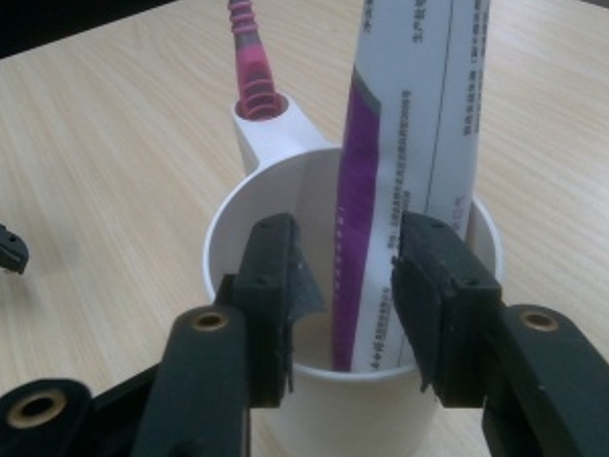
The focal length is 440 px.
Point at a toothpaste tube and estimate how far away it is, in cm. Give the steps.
Pixel: (413, 120)
Opposite edges: (342, 166), (471, 179)
Apparent span = √((471 − 342)² + (179 − 166)²) = 130 px
True span ≈ 3.2 cm
Depth = focal length × true span / apparent span = 440 × 3.2 / 130 = 10.8 cm
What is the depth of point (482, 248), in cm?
10.1
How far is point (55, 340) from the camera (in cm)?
21.2
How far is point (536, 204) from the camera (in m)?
0.248
